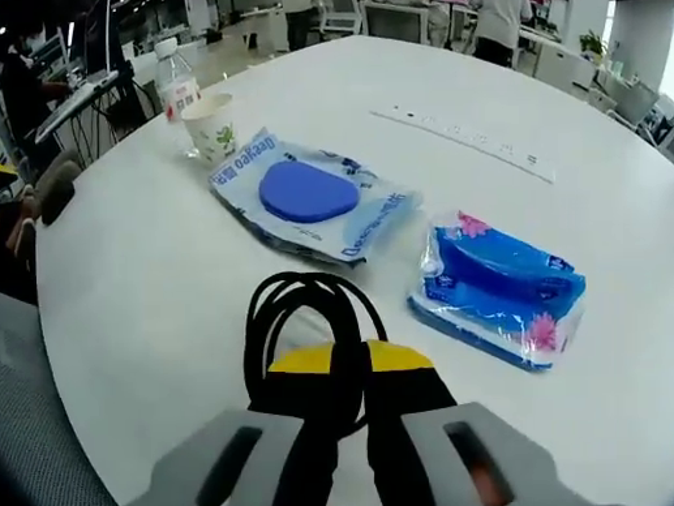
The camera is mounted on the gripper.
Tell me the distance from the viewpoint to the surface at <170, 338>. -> ~0.191 metres
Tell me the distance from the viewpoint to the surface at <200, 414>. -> ~0.156 metres
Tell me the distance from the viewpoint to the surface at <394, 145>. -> ~0.325 metres
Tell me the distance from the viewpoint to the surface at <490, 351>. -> ~0.169 metres
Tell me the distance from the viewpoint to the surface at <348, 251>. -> ~0.212 metres
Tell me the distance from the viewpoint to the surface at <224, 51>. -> ~3.817 metres
